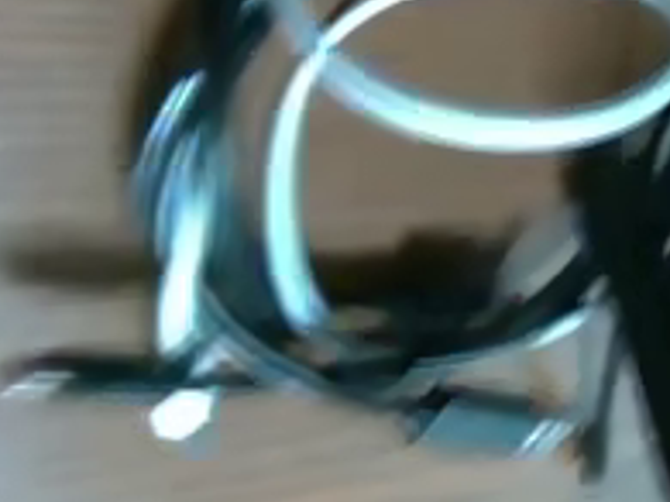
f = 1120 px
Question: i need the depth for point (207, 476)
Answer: 248mm.

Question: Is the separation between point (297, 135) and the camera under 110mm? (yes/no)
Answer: no

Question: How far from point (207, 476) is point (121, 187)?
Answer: Just about 78mm.

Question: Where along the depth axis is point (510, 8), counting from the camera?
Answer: Depth: 217mm.

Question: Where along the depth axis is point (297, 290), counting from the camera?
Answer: The depth is 216mm.

